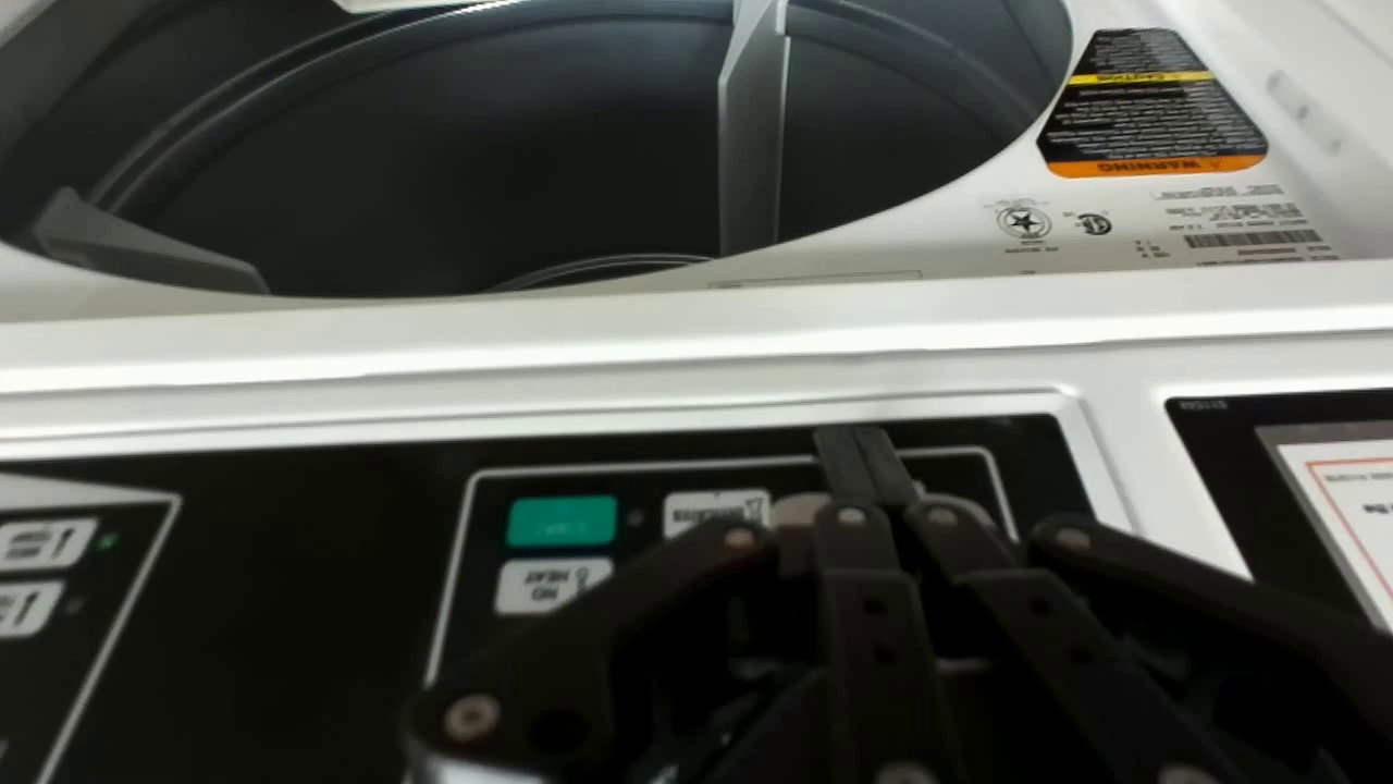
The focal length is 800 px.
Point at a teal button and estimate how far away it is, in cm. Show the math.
Pixel: (563, 521)
Opposite edges: (508, 523), (616, 520)
Apparent size = √((616 - 508)² + (523 - 520)²) = 108 px
True size ≈ 2.4 cm
Depth = focal length × true size / apparent size = 800 × 2.4 / 108 = 17.8 cm
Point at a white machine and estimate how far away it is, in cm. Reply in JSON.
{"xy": [1202, 232], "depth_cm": 26.4}
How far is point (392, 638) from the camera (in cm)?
16.0
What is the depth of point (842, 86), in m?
0.734
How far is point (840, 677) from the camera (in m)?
0.084
